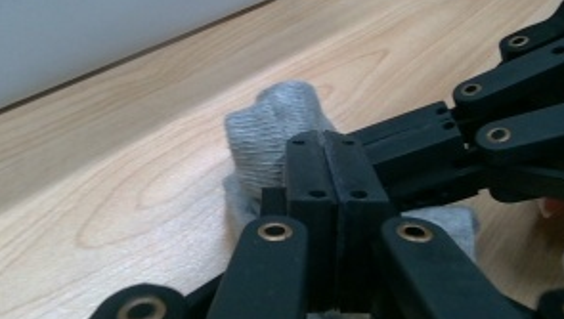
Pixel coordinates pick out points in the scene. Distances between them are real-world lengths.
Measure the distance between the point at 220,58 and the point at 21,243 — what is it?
0.383 feet

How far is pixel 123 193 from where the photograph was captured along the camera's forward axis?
143 millimetres

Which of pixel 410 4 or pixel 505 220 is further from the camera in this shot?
pixel 410 4

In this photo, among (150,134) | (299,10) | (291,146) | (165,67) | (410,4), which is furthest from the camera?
(410,4)

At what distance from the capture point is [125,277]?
0.12 m

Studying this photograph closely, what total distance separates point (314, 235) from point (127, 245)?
0.262 feet

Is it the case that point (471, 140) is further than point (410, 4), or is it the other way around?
point (410, 4)

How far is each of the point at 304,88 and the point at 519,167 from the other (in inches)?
2.06

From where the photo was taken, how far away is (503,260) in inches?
5.70

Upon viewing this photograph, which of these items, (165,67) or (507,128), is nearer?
(507,128)

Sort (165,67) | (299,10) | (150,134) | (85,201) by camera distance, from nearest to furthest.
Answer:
(85,201)
(150,134)
(165,67)
(299,10)

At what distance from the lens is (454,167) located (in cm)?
9.3

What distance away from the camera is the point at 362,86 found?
20.0 cm

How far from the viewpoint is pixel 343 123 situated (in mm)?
181

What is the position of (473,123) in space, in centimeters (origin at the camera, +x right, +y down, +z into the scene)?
(5.1, -1.0, 11.2)

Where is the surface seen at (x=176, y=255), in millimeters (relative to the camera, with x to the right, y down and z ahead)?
(-33, 30, 131)

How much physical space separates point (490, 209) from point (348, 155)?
3.93 inches

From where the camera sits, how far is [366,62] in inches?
8.44

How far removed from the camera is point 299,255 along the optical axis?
0.205 feet

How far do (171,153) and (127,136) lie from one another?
19 millimetres

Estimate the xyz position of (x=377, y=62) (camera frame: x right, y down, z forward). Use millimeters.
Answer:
(50, -51, 216)

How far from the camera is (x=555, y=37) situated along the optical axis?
0.11m

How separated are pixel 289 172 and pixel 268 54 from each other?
0.453ft
